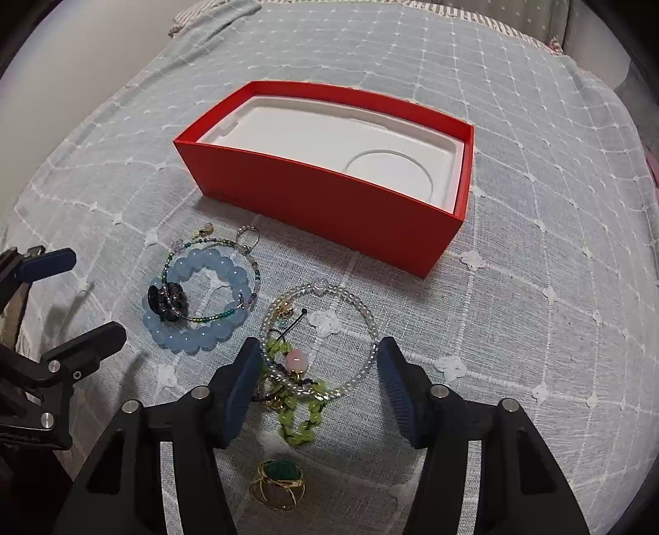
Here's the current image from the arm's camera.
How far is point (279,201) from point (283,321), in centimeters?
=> They're about 6.9cm apart.
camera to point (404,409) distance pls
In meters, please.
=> 0.075m from the camera.
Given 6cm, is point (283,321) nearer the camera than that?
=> No.
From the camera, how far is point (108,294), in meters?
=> 0.142m or so.
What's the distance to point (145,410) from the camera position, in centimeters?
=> Its depth is about 6.3cm.
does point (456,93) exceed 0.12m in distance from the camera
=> Yes.
